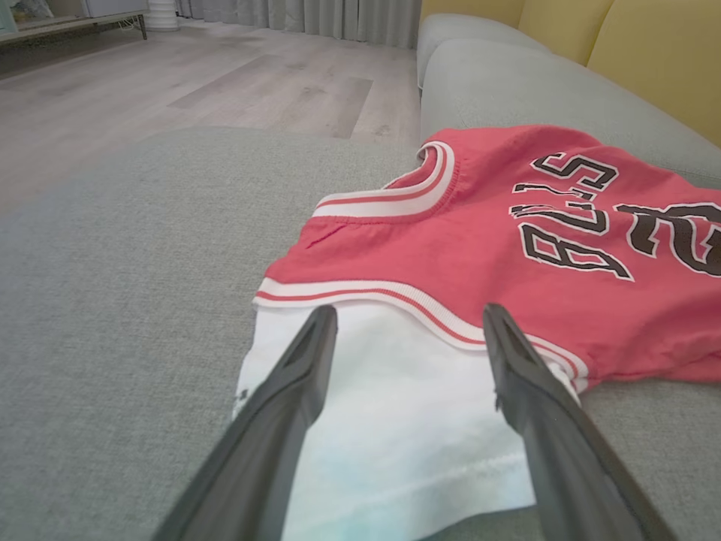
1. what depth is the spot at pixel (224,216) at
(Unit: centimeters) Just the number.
25.5
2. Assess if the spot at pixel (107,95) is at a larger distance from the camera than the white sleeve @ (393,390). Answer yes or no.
yes
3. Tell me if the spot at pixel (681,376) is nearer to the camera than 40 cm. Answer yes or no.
yes
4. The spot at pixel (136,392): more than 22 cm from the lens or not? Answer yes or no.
no
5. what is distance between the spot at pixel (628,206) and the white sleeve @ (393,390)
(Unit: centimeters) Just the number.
25.0
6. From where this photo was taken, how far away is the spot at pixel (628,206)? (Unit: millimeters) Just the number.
263
